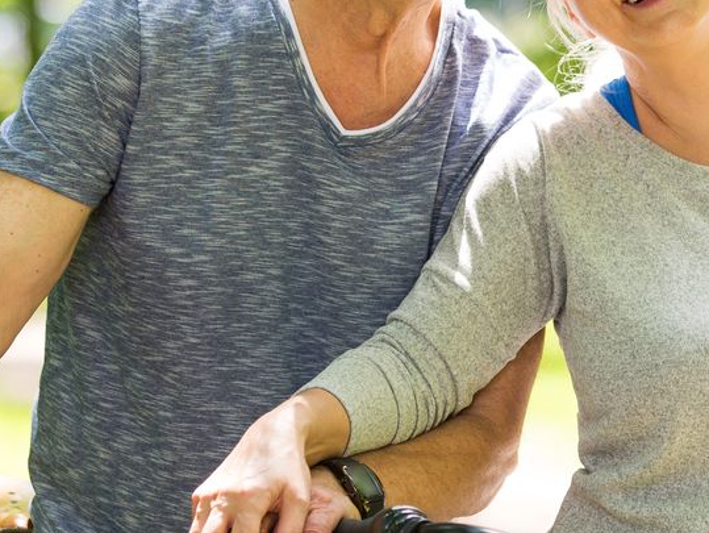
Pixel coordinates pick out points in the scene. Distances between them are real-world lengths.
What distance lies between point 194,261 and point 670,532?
2.43 ft

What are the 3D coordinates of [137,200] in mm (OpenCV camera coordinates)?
(-293, -89, 2823)

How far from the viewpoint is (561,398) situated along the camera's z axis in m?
12.2

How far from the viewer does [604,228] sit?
106 inches

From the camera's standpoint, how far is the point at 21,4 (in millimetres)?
31902

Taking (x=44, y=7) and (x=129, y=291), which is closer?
(x=129, y=291)

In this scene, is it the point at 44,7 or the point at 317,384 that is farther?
the point at 44,7

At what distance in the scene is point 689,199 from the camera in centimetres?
269

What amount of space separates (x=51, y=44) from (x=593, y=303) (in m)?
0.84

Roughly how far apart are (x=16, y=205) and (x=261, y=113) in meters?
0.35

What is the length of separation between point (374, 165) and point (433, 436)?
403 mm

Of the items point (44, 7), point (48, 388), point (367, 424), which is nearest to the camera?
point (367, 424)

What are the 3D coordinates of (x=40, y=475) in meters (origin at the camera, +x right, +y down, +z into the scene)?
(-0.45, 0.30, 3.01)

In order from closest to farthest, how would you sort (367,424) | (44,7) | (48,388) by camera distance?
(367,424), (48,388), (44,7)

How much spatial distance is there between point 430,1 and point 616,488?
0.74 m

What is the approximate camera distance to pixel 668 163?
2720mm

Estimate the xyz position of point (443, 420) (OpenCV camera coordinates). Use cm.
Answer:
(12, 20, 274)

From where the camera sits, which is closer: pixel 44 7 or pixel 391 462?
pixel 391 462

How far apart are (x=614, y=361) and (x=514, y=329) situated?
161mm

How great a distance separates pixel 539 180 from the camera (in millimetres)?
2751

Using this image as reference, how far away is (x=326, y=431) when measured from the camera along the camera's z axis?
2510mm

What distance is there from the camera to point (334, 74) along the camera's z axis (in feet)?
9.44

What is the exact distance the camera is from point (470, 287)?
2.70 meters
